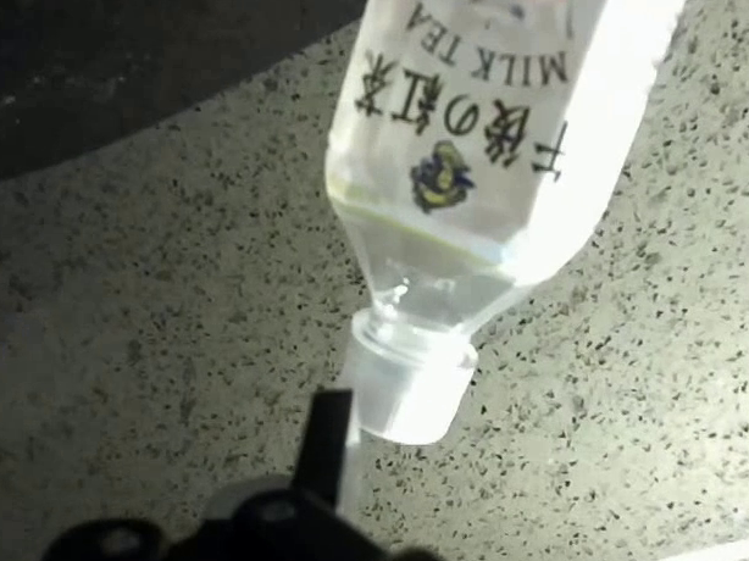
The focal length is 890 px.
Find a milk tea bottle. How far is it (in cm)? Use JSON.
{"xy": [494, 78], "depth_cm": 17.2}
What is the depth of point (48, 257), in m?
0.42
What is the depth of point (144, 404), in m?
0.43
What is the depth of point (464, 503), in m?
0.40
